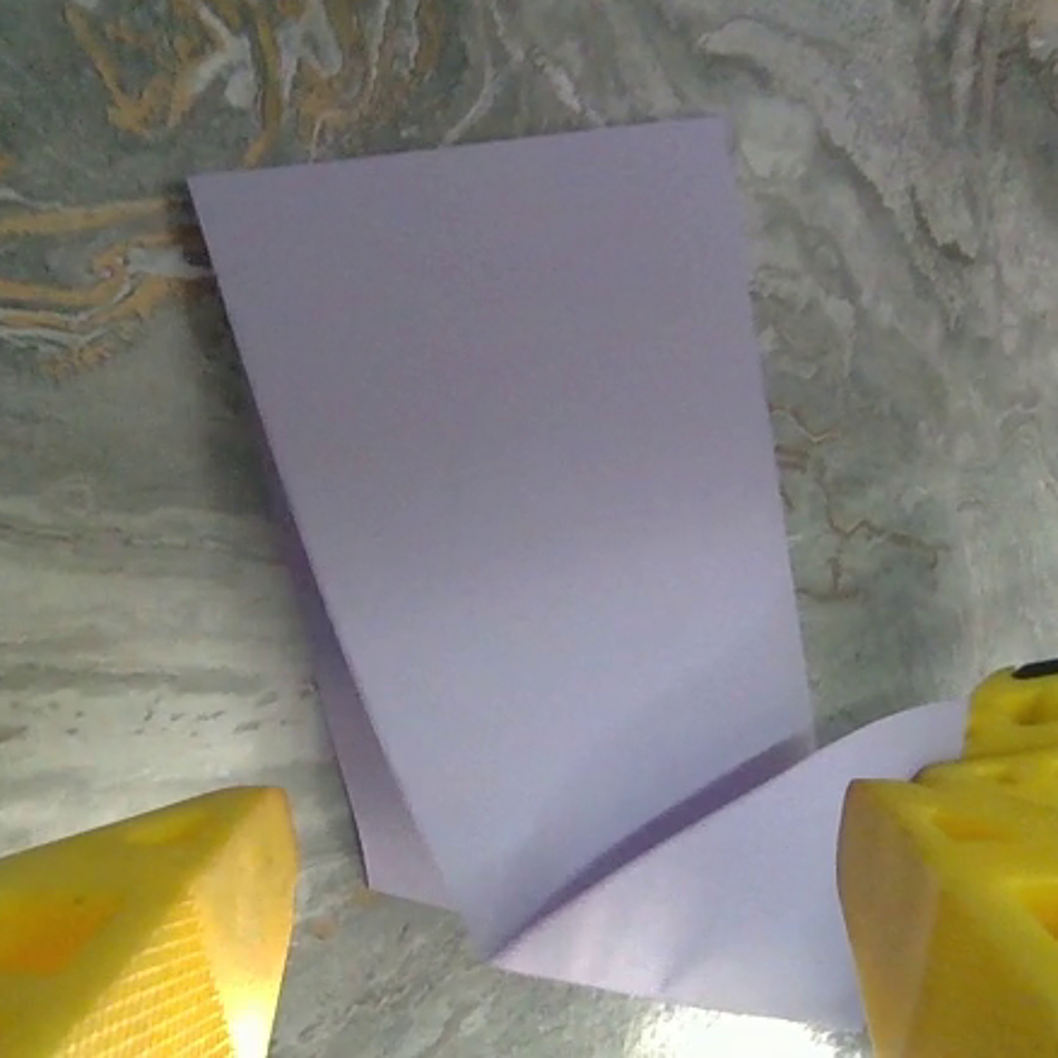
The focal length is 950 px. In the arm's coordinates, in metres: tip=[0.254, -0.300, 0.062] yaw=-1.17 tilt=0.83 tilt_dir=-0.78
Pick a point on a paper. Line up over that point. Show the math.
Paper: pixel (497, 345)
Going straight down, the gripper lands at: (314, 705)
Offset right in the image ≈ 0.031 m
Offset up in the image ≈ 0.048 m
Image right, in the arm's axes = (cos(yaw), sin(yaw)) = (cos(-1.17), sin(-1.17)) = (0.390, -0.921)
Image up, in the arm's axes = (-sin(yaw), cos(yaw)) = (0.921, 0.390)
Move = offset right × image right + offset up × image up = 0.031 × (0.390, -0.921) + 0.048 × (0.921, 0.390) = (0.056, -0.010) m
Target = tip + move = (0.254, -0.300) + (0.056, -0.010) = (0.310, -0.310) m
Length of the move = √(0.056² + (-0.010)²) = 0.057 m
Lined up before moving (within 0.02 m)? 0.057 ≥ 0.02, so no
